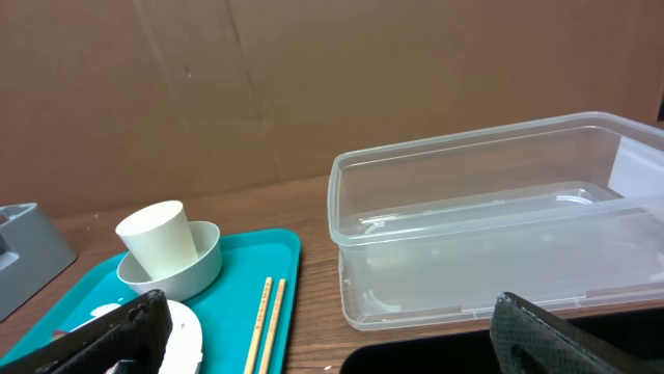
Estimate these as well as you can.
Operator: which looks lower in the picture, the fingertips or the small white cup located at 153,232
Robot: the fingertips
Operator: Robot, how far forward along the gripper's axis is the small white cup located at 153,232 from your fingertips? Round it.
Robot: 24 cm
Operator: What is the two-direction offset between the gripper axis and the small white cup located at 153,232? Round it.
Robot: left 20 cm; down 13 cm
